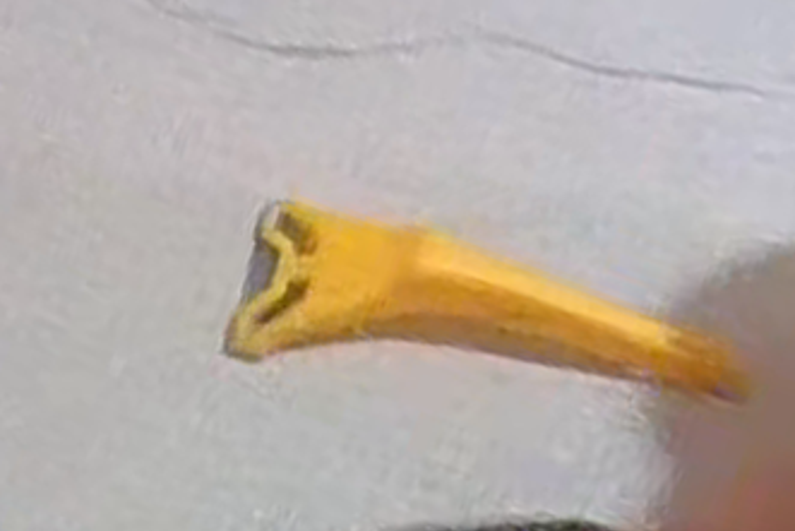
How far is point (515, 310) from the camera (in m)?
0.59
